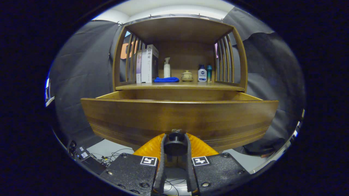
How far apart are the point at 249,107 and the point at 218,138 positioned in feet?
0.331

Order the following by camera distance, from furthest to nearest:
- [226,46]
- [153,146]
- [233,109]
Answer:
[226,46]
[233,109]
[153,146]

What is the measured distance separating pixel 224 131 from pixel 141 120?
6.50 inches

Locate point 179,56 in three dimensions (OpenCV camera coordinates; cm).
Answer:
(1.7, -36.4, 58.7)

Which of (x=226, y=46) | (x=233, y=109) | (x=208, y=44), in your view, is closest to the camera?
(x=233, y=109)

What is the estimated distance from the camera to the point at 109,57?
2.352 ft

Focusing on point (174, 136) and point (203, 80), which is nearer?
point (174, 136)

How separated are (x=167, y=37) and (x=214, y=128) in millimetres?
653

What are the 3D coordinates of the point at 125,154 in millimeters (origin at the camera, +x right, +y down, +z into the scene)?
(-56, 68, 62)

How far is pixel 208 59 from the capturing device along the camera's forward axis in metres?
0.584

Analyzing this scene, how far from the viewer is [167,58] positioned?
1.826ft

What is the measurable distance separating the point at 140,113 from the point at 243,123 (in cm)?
21.2

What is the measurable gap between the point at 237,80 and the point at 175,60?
0.614 meters

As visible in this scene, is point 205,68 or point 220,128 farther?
point 205,68

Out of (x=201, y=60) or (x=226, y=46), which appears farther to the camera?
(x=201, y=60)

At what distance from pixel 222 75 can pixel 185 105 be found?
486mm

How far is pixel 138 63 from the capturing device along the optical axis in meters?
0.463

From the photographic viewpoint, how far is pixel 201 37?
1.437 feet

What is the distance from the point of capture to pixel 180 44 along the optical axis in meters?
0.562

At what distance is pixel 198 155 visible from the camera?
0.258ft

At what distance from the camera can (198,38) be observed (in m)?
0.457

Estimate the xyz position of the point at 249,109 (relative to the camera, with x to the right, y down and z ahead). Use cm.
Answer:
(14.9, 2.4, 13.5)

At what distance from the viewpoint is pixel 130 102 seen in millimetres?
134
